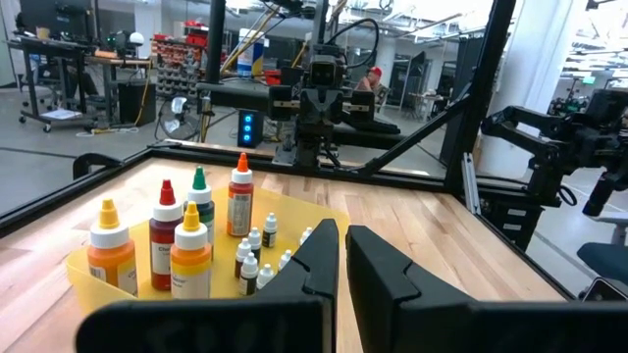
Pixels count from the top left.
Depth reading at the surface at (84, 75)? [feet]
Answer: 11.0 feet
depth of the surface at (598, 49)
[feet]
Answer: 11.1 feet
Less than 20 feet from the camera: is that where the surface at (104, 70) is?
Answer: Yes
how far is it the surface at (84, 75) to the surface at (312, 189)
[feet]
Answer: 12.6 feet
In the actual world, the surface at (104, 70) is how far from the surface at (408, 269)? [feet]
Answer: 13.4 feet
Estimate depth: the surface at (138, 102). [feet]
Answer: 11.4 feet
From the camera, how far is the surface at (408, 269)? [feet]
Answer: 0.2 feet
